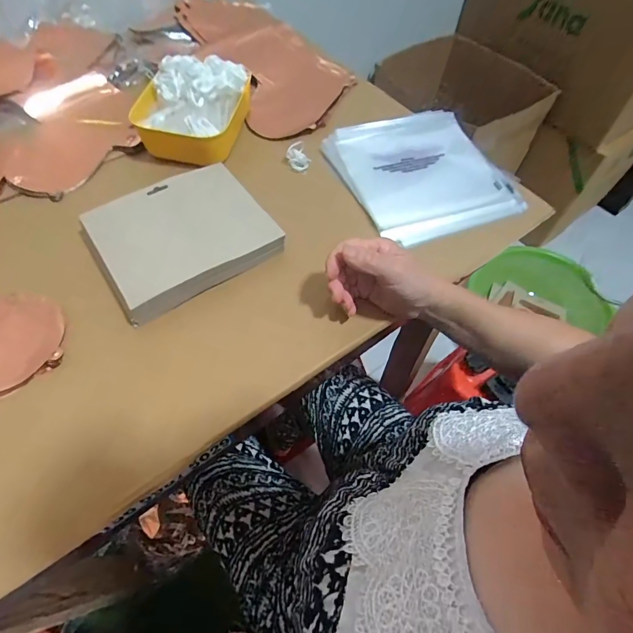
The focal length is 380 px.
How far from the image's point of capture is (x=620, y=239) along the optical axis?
5.552 ft

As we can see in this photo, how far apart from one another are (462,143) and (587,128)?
4.064ft

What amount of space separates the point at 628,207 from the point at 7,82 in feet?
7.26

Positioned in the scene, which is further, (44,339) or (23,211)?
(23,211)

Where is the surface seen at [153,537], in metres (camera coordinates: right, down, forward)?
(-0.424, 0.576, 0.987)

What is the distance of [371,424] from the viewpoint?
0.58 m

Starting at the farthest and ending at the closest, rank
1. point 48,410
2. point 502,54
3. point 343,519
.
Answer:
point 502,54 > point 48,410 > point 343,519

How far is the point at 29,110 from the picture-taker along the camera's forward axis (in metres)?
0.58

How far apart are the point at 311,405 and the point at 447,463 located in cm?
37.2

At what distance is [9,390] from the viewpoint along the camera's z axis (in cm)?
37.1

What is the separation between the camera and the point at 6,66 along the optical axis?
623 millimetres

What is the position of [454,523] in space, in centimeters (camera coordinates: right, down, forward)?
(7.8, 11.7, 21.5)

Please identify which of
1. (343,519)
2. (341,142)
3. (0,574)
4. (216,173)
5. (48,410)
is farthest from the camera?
(341,142)

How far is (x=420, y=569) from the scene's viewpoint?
0.652 ft

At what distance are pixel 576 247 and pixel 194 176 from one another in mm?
1811

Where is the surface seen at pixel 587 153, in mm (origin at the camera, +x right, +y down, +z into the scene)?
(914, -549, 1274)

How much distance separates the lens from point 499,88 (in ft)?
4.19

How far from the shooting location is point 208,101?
539 millimetres

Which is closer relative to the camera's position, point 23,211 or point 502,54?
point 23,211

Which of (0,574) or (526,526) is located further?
(0,574)

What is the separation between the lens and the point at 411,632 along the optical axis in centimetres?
18.0

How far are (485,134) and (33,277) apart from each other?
4.392ft

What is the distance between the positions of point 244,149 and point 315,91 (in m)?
0.23
